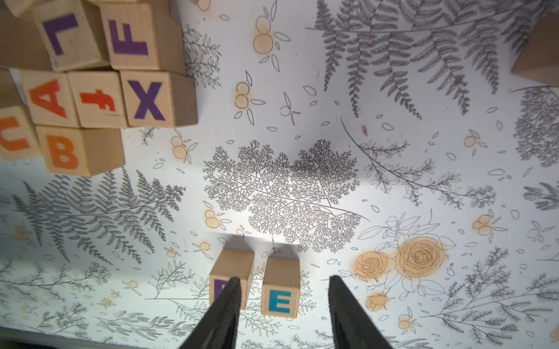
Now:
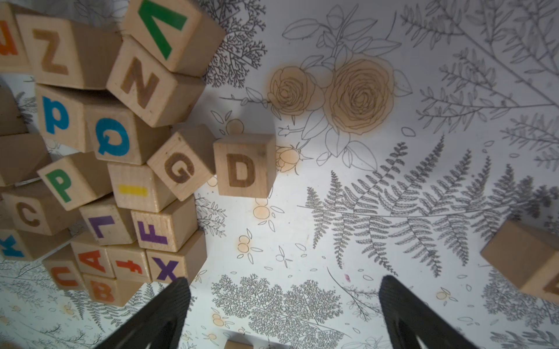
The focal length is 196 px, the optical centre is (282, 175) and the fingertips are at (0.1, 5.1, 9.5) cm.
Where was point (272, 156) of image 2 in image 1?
out of view
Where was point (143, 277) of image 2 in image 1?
[116, 117]
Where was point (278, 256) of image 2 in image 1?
[283, 108]
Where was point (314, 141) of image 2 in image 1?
out of view
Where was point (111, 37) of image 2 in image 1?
out of view
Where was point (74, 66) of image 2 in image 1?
out of view
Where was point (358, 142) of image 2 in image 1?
out of view
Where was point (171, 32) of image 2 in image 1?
out of view
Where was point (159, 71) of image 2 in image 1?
out of view
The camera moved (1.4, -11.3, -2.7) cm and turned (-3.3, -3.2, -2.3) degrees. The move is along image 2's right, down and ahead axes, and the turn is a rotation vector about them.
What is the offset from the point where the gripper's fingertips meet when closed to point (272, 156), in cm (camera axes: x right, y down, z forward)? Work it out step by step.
Match in image 1: out of view, so can't triangulate
Depth by eye ≈ 11.7 cm
Right of the camera = (x - centre x) · depth / focal length = (272 - 282) · 11.7 / 196 = -0.6 cm
Down from the camera = (y - centre y) · depth / focal length = (156 - 175) · 11.7 / 196 = -1.1 cm
From the fingertips = (right, down, depth) - fingertips = (-0.6, -1.1, 11.7) - (0.1, 5.1, 9.5) = (-0.7, -6.2, 2.2) cm
Would the fingertips close on that exact spot? no
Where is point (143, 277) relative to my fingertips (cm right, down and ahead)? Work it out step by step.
Match in image 1: (116, 117)
Lens distortion: small
Corrected for the turn = (116, 117) rotated by (3.3, 3.2, 2.3) degrees = (134, 101)
Shift in y = 101 - 277 = -176 px
Pixels from centre = 101 - 175 = -74 px
Depth = (focal length · move down - pixels from centre · move ahead) / shift = (196 · (-11.3) - (-74) · (-2.7)) / (-176) = (-2214.8 - 199.8) / (-176) = -2414.6 / (-176) = 13.7 cm
Right of the camera ≈ -9.7 cm
Down from the camera ≈ 6.7 cm
From the fingertips = (right, down, depth) - fingertips = (-9.7, 6.7, 13.7) - (0.1, 5.1, 9.5) = (-9.8, 1.6, 4.2) cm
Would the fingertips close on that exact spot? no
